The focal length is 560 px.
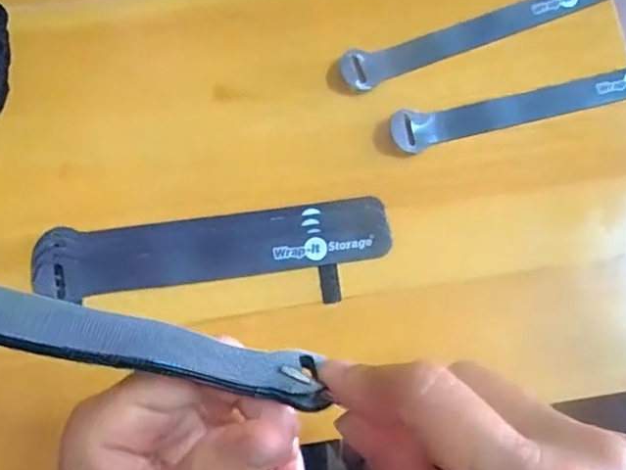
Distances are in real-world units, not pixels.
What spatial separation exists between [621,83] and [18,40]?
0.384 metres

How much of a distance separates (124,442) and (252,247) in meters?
0.159

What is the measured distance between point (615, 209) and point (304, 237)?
187 millimetres

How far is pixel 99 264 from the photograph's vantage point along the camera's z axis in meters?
0.330

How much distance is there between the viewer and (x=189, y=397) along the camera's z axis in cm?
19.5

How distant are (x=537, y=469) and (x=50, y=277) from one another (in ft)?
0.937

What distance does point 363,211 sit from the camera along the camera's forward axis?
1.072ft

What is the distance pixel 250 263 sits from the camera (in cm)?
32.6

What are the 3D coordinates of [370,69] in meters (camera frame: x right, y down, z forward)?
(0.037, -0.104, 0.351)

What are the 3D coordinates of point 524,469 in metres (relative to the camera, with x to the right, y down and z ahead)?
(0.051, 0.057, 0.132)

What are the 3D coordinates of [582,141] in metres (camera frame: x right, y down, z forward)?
(0.167, -0.058, 0.337)

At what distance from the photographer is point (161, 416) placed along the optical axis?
191 millimetres

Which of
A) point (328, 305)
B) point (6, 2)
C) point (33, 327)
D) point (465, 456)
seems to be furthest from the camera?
point (6, 2)

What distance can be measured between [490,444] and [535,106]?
263 millimetres

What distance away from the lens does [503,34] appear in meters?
0.355

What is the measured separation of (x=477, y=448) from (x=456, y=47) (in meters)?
0.283

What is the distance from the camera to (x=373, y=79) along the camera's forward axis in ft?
1.147

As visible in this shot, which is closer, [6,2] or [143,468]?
[143,468]

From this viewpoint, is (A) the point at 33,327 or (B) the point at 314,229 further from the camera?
(B) the point at 314,229

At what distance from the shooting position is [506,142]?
340mm

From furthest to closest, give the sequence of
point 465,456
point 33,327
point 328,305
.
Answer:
point 328,305 → point 33,327 → point 465,456

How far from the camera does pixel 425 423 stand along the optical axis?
144mm

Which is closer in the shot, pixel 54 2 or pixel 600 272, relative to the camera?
pixel 600 272
